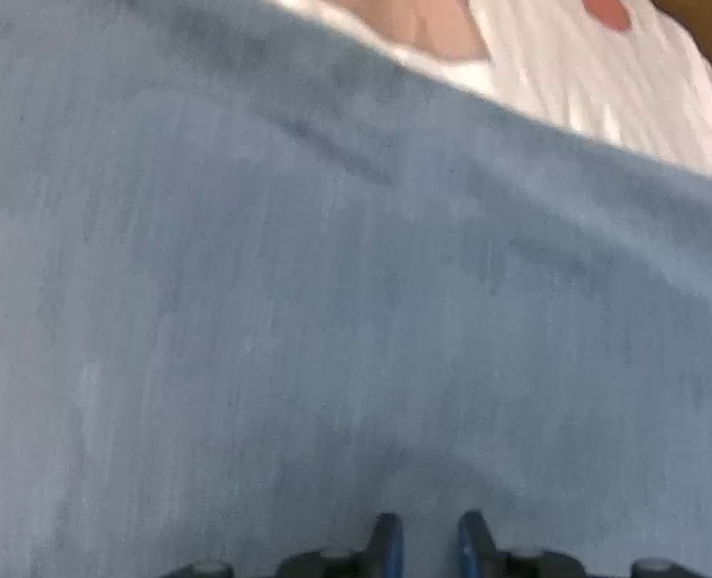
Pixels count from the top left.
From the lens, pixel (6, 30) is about 135 millimetres away.
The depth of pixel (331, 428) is 152 millimetres.
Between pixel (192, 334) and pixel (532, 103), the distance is 211 millimetres.
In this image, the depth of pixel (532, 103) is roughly 274 millimetres.
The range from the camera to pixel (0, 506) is 105 millimetres.
